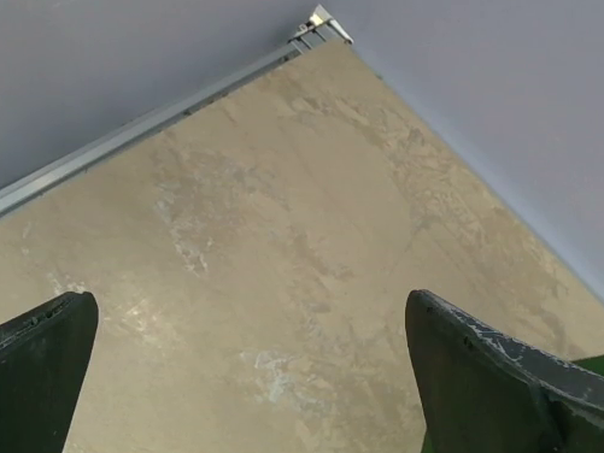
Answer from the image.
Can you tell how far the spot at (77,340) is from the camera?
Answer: 13.0 cm.
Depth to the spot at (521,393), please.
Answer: 8.4 cm.
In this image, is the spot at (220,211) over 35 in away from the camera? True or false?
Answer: False.
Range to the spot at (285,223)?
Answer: 46.0 cm.
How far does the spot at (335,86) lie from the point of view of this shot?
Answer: 56.9 cm.
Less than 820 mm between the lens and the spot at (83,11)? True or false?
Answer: True.
